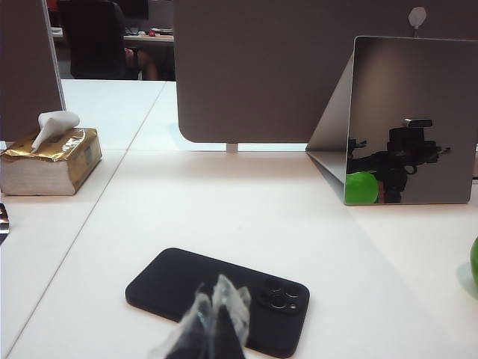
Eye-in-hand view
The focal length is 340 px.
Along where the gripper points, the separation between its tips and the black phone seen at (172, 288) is 6.5 in.
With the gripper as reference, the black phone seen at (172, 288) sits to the left.
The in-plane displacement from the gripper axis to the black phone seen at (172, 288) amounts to 2.4 in left and 6.5 in down.
